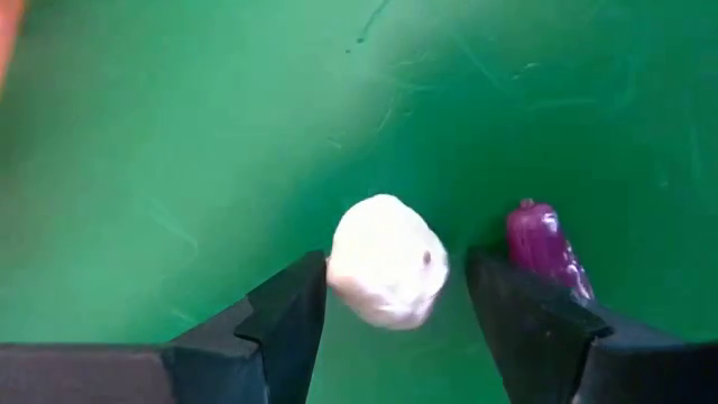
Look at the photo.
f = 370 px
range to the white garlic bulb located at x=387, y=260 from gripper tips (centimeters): 1.3
